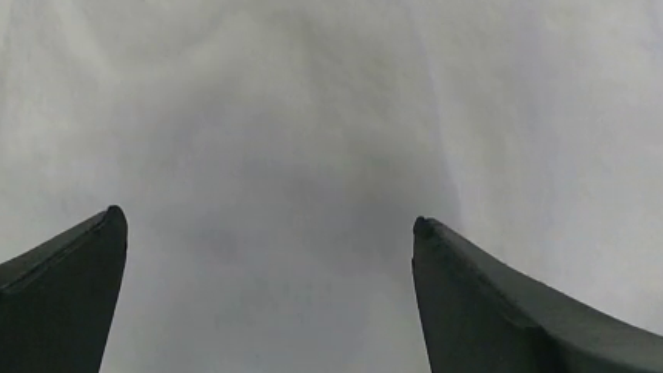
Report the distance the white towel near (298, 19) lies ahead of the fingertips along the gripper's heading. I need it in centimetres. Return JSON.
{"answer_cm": 12.1}
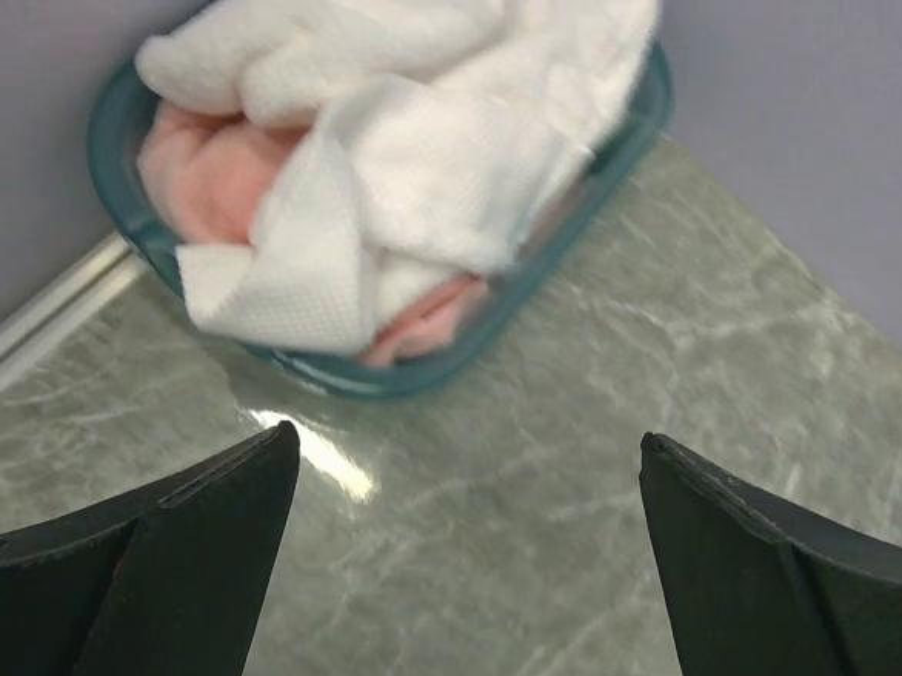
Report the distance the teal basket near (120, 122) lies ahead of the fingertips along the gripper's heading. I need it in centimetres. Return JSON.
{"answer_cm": 22.3}
